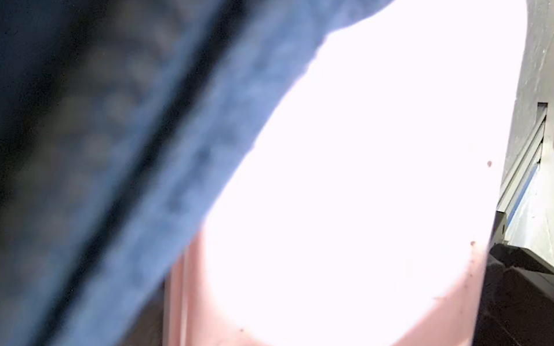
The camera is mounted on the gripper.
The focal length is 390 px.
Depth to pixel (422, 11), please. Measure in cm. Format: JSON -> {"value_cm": 10.1}
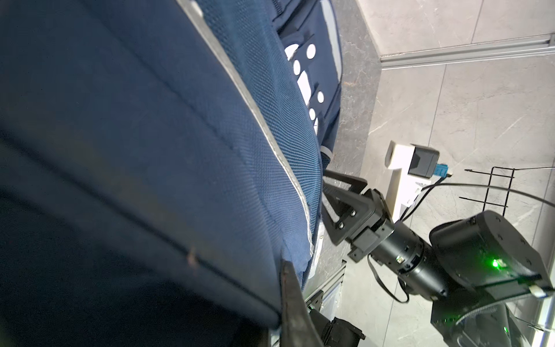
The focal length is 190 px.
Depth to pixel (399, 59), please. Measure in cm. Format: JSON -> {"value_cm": 67.3}
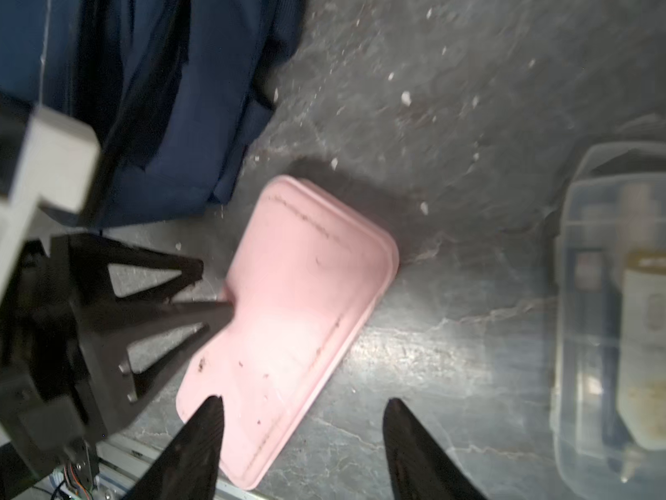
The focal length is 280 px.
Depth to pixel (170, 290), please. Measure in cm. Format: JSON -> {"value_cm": 18.4}
